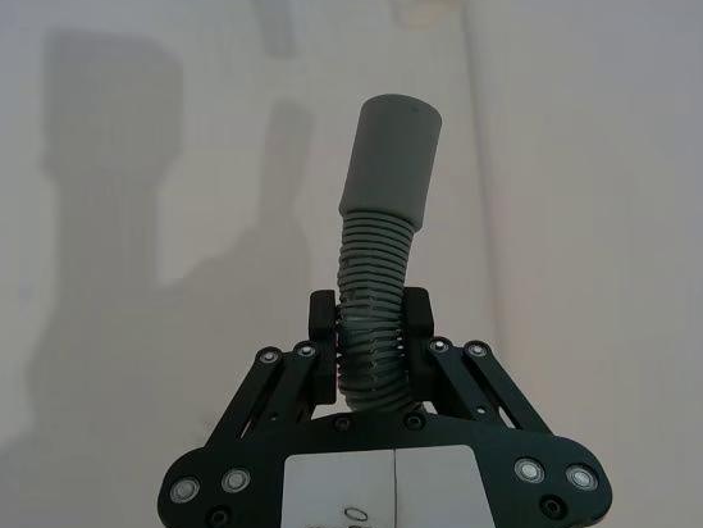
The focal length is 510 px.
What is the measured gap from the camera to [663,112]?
1.173 feet

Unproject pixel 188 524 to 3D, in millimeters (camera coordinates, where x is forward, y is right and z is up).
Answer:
(97, -32, -51)

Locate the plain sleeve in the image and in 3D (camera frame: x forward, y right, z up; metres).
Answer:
(392, 155), at (0.171, 0.014, 0.037)

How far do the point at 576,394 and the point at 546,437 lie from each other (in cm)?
31.2

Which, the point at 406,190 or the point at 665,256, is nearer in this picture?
the point at 406,190

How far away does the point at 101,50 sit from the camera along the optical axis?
8.74 inches

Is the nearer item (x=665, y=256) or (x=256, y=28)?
(x=256, y=28)

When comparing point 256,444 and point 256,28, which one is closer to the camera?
point 256,444

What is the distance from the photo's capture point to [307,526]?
0.311 feet

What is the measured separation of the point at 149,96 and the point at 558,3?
29.2cm

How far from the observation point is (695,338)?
0.376 meters

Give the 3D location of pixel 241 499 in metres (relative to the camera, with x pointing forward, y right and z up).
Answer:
(0.100, -0.022, -0.047)

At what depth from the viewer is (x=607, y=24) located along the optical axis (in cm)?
35.3

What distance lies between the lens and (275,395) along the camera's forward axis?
13.9 cm

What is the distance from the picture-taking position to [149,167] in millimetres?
230

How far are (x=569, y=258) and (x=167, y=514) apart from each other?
1.135ft

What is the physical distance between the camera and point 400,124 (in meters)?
0.173

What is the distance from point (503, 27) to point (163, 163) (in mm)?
265
